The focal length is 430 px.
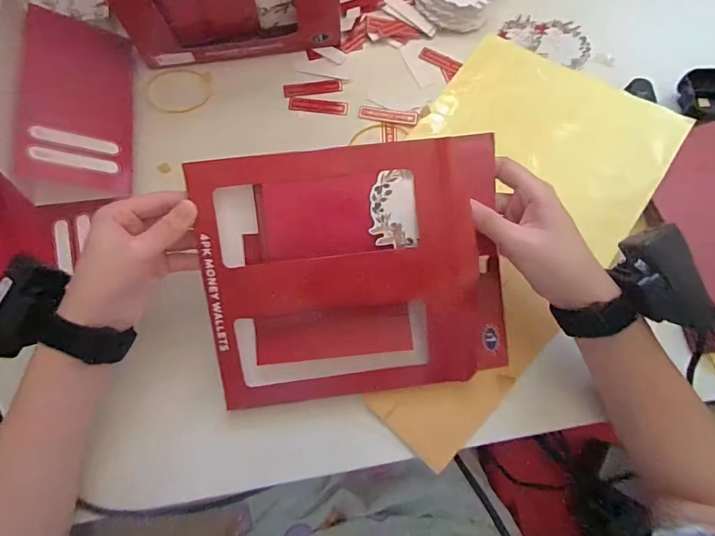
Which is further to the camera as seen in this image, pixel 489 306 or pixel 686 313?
pixel 489 306

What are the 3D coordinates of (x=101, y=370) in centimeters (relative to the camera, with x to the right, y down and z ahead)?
(-18.8, 7.5, 31.4)

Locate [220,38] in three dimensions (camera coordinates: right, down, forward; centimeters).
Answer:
(-13.6, -22.8, 42.6)

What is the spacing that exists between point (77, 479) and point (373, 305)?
0.830ft

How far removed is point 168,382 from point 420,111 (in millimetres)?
343

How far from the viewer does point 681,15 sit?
518mm

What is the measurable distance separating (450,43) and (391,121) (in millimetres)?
118

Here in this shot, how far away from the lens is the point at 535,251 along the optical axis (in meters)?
0.302

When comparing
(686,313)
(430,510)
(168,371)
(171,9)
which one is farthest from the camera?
(430,510)

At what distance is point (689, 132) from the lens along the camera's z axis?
0.409 metres

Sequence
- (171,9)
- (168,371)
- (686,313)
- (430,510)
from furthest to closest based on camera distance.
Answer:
(430,510) → (171,9) → (168,371) → (686,313)

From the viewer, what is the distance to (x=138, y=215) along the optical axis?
1.027 ft

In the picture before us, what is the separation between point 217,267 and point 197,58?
250 millimetres

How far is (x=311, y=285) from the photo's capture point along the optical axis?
1.131 feet

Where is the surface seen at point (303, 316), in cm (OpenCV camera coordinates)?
(-4.4, 3.9, 34.5)

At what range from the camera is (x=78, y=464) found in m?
0.311

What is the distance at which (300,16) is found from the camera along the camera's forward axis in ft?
1.349

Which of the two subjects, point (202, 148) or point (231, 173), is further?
point (202, 148)

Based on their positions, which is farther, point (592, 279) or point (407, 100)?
point (407, 100)

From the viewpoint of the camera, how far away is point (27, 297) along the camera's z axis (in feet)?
0.952

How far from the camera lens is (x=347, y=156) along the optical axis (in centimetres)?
33.1

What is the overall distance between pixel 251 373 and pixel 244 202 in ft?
0.438

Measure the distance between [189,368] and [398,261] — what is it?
19.1cm
